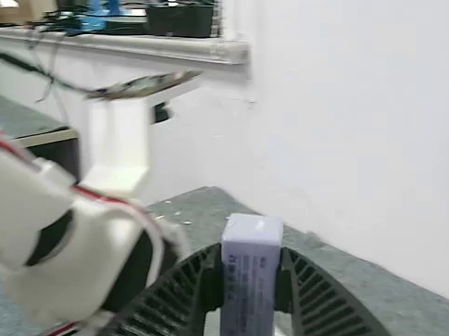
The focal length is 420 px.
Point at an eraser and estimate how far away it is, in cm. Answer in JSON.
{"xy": [250, 311], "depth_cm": 12.3}
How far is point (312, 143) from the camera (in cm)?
60.8
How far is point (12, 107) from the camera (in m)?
1.617
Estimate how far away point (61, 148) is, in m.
1.400
